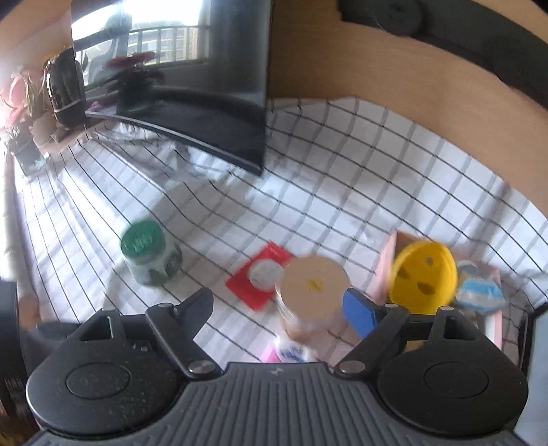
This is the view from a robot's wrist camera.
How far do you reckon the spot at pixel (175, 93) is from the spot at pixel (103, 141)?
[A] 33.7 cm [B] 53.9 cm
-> A
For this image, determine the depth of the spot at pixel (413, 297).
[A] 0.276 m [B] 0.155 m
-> A
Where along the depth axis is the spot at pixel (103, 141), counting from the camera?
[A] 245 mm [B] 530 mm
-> B
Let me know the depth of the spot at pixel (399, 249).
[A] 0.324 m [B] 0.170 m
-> A
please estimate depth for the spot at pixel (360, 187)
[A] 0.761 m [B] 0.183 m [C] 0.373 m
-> C
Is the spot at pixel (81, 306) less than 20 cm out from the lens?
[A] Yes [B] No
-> B
